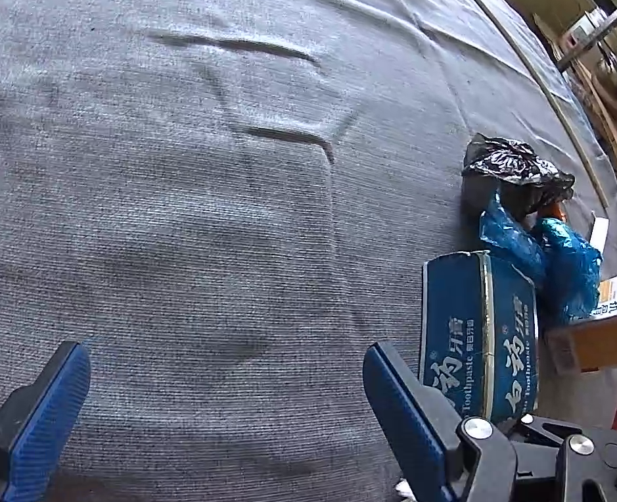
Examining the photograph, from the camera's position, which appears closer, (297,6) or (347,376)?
(347,376)

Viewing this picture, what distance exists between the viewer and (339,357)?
7.33 inches

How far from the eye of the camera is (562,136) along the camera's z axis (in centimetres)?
44.3

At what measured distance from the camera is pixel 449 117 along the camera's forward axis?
0.304 metres

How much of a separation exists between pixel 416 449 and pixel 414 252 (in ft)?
0.533

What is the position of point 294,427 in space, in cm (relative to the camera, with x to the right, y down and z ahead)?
(-0.3, 7.7, 16.4)

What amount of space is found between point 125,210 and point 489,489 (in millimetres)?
163

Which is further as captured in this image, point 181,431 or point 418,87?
point 418,87

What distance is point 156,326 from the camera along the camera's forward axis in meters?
0.152

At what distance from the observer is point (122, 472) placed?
0.407 feet

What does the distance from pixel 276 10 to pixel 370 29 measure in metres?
0.090

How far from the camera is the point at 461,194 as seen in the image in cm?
26.8

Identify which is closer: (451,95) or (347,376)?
(347,376)

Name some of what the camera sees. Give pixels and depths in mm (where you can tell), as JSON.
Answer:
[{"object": "orange box", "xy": [599, 339]}, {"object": "black plastic bag", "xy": [514, 168], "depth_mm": 229}, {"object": "blue plastic bag", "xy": [546, 247], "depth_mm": 240}]

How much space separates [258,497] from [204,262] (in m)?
0.105

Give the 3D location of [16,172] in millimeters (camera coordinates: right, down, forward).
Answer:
(-126, -34, 140)

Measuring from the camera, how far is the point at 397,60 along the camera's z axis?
30.0cm

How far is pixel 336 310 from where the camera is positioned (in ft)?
0.635
